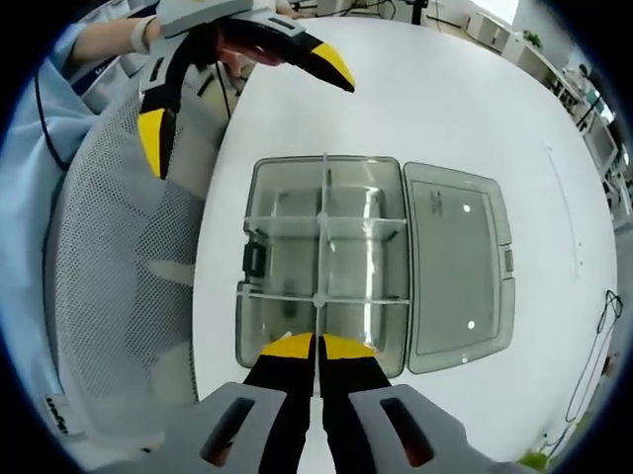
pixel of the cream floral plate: not visible
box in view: Y
